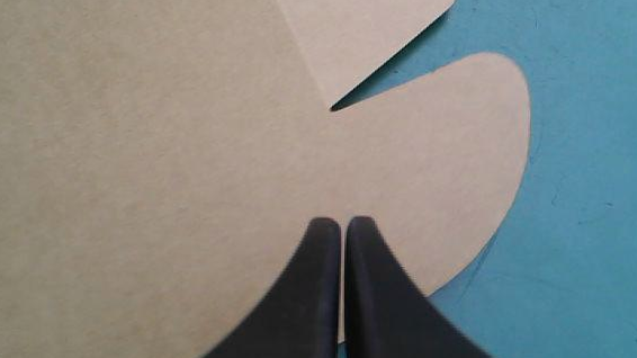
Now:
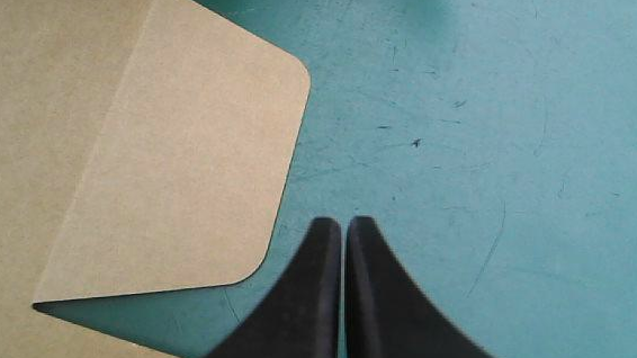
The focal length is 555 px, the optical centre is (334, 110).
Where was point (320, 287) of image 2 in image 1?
on the gripper
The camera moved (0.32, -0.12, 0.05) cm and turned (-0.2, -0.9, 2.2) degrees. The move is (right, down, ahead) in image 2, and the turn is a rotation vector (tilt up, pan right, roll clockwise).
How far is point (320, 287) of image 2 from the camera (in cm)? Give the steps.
Match in image 1: it moves with the camera, so can't triangulate
Depth by eye: about 8.8 cm
